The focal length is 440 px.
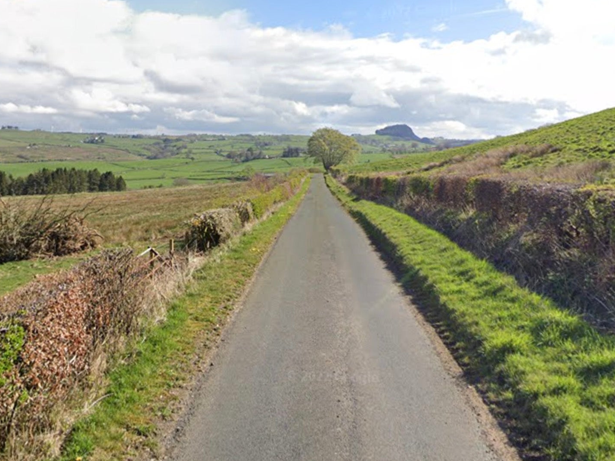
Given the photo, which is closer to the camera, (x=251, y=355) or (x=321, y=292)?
(x=251, y=355)

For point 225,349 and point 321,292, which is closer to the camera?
point 225,349

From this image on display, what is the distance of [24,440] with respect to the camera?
4528 millimetres

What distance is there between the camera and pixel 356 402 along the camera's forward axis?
5836 millimetres

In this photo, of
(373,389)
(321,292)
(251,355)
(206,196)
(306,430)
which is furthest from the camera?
(206,196)

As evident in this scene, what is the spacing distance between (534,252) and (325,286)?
5.47 m

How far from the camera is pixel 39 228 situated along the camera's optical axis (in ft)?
68.8

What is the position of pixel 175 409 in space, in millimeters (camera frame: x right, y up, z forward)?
(-1673, -2290, 5884)

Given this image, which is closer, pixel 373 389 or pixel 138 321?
pixel 373 389

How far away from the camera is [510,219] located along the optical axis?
13278 mm

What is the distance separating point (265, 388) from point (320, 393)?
777 millimetres

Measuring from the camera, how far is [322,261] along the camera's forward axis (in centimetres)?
1547

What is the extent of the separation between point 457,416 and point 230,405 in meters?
2.87

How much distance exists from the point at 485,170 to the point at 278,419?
107 ft

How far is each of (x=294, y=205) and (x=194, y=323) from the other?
3200 centimetres

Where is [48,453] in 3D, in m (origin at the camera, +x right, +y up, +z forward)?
(-2.58, -2.24, 4.72)

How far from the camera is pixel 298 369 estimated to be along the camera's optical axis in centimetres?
687

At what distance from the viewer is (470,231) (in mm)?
15329

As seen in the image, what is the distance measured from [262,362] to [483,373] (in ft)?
11.2

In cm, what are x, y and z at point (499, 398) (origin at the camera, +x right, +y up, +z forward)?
(253, -221, 569)

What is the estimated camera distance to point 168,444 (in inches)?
201

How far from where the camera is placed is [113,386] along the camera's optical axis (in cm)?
630

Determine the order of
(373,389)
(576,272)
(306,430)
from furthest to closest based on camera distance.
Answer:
(576,272) → (373,389) → (306,430)
